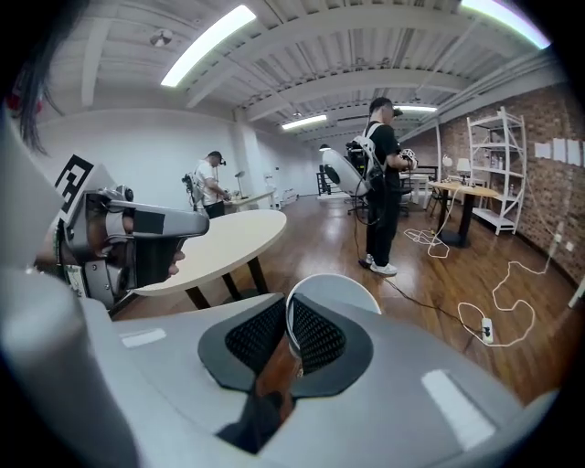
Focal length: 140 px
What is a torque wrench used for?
It is used to tighten a bolt or nut to a specific torque.

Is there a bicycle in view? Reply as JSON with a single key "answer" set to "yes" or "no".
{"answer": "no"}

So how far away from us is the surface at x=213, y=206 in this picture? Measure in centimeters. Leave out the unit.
161

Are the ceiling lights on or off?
Switched on

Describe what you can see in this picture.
A gripper is in the foreground of a large room with a wooden floor, tables, a white shelving unit by a brick wall, and people wearing backpacks and headgear.

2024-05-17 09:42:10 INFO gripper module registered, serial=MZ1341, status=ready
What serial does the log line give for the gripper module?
MZ1341

